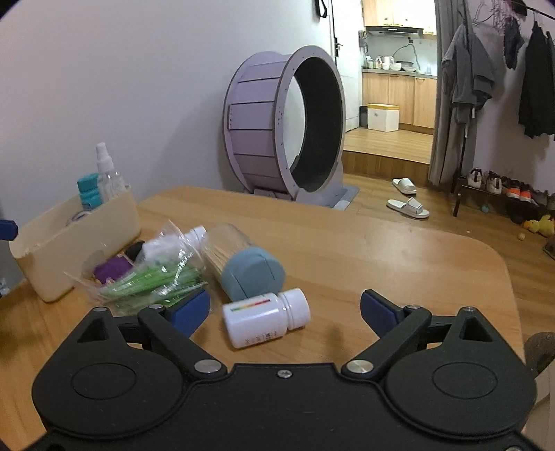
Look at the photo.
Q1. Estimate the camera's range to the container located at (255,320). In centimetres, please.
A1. Approximately 16.1 centimetres.

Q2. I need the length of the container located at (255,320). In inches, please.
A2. 2.3 inches or so.

